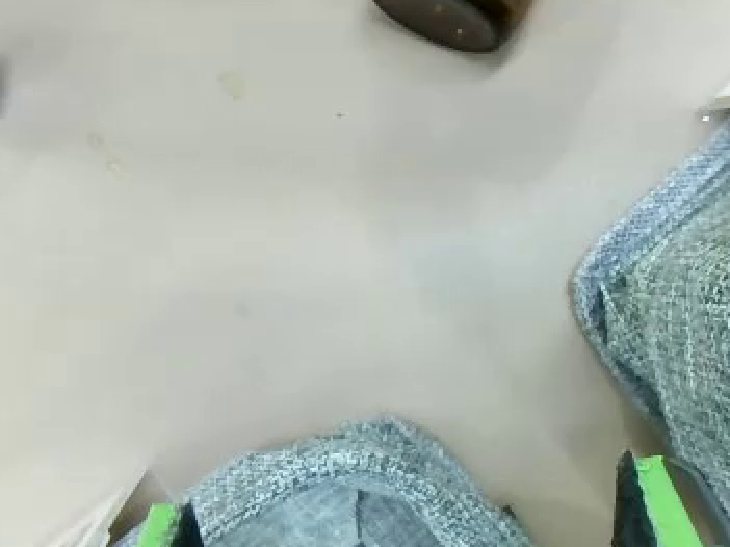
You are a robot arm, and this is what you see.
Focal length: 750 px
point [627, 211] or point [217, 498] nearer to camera point [217, 498]
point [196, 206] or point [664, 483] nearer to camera point [664, 483]
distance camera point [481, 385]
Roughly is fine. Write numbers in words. two hundred forty-five millimetres
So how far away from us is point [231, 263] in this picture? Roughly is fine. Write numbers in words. two hundred sixty-four millimetres
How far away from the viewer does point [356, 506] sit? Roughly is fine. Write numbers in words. two hundred thirty-six millimetres
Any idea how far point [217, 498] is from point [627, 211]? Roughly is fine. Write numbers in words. one hundred sixty millimetres
